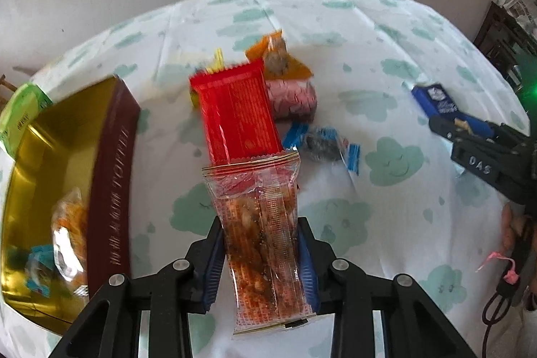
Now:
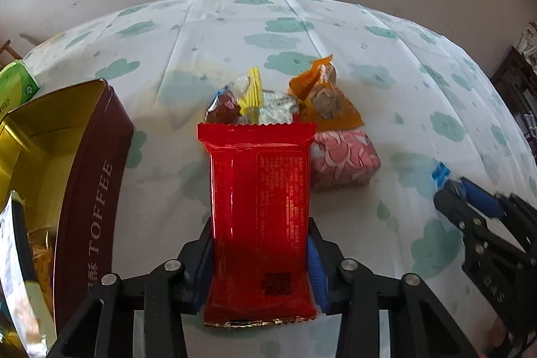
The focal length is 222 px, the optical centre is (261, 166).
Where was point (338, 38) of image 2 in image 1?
[294, 17]
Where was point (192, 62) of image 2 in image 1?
[178, 56]
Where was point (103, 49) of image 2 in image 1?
[104, 61]
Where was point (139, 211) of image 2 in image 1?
[149, 159]
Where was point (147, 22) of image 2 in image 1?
[136, 33]
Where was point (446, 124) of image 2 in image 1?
[399, 67]
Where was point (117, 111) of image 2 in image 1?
[127, 95]
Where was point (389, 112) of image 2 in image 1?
[338, 63]
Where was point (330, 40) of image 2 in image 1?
[287, 19]
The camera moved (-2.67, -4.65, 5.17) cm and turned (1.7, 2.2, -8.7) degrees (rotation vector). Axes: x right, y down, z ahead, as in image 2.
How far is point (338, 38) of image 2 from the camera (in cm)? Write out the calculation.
Match in image 1: (294, 17)
Lens distortion: too large to triangulate
Estimated depth ≈ 25.0 cm
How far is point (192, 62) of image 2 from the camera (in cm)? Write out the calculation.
Match in image 1: (178, 56)
Lens distortion: too large to triangulate
Estimated depth ≈ 20.4 cm
